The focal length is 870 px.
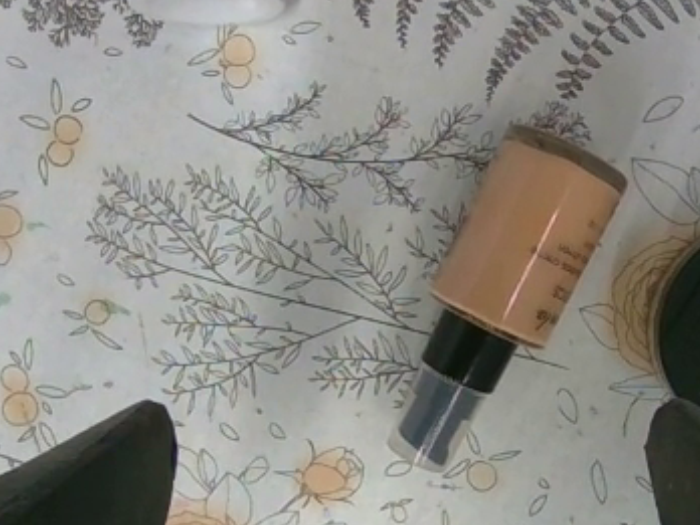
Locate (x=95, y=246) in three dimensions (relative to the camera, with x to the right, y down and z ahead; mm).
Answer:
(-80, -5, 284)

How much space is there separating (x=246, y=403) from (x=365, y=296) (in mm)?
51

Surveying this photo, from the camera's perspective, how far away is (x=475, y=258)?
0.748ft

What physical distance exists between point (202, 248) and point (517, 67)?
0.111 meters

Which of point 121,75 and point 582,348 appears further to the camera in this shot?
point 121,75

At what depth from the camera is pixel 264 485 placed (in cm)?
27.3

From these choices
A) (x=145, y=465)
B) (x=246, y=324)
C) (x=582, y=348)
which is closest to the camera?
(x=145, y=465)

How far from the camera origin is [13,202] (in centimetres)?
29.0

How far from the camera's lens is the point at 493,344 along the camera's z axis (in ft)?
0.760

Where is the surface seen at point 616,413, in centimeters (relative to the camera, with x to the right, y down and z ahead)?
(7.9, 4.5, 25.1)

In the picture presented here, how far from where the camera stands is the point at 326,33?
0.269 meters

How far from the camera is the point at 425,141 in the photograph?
10.36 inches

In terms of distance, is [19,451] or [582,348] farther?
[19,451]

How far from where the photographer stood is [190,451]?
27.8cm

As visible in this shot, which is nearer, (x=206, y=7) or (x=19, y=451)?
(x=206, y=7)

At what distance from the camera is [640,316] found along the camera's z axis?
25.0 cm

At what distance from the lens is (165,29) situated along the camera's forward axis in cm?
28.0

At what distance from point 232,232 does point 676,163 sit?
135 mm

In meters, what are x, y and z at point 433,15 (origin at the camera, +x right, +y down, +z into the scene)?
(0.025, -0.073, 0.263)

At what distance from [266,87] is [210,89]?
1.8 centimetres

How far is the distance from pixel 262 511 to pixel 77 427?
67 millimetres

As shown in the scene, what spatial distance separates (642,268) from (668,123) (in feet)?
0.140

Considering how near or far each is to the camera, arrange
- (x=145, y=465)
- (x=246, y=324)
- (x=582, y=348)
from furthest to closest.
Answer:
(x=246, y=324), (x=582, y=348), (x=145, y=465)
